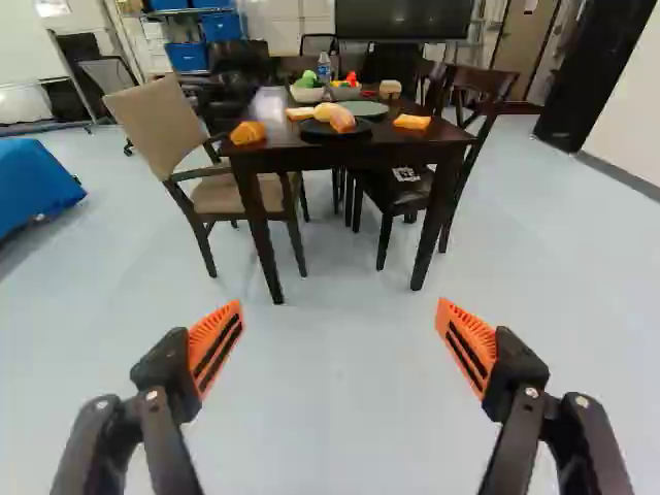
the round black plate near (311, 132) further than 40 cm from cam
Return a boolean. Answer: true
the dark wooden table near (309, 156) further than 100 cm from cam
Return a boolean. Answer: false
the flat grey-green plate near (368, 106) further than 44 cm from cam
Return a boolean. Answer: true
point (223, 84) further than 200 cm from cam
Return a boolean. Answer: true
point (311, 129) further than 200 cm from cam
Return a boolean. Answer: false
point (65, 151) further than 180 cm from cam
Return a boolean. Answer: true
